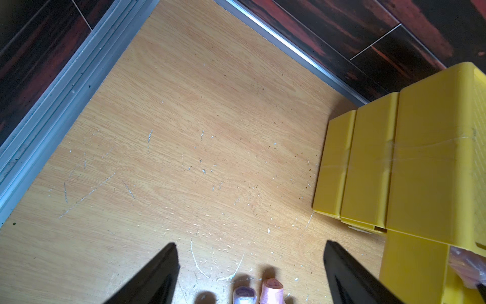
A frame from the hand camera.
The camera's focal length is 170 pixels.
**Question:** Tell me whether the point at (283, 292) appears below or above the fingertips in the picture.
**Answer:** Below

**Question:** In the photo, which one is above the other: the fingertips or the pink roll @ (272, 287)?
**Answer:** The fingertips

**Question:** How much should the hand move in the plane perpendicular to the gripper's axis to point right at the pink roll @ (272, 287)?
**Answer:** Right 0.040 meters, down 0.235 meters

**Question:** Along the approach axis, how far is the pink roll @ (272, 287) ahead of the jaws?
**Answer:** 0.101 meters

